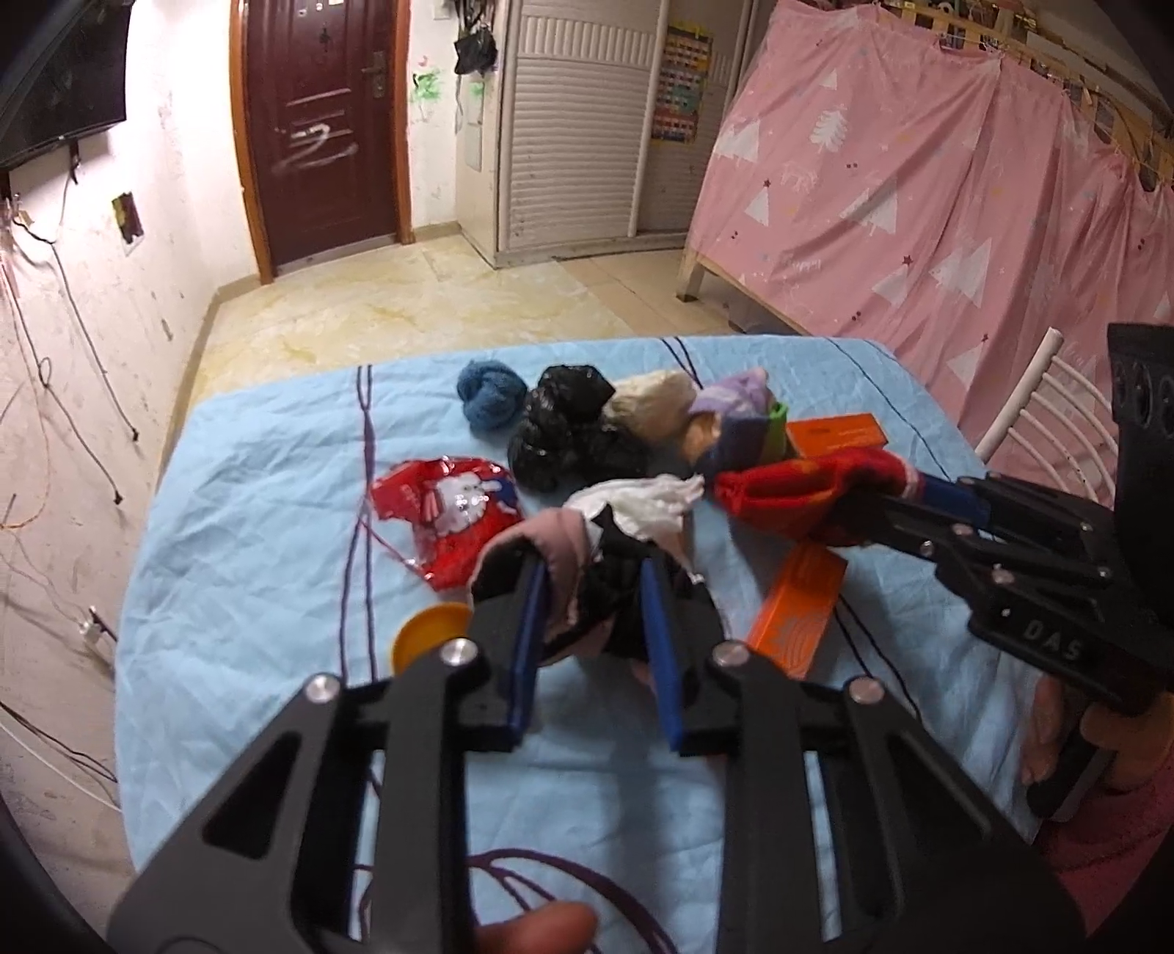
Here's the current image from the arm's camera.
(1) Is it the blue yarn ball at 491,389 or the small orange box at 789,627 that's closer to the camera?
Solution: The small orange box is in front.
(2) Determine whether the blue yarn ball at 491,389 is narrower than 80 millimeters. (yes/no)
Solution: yes
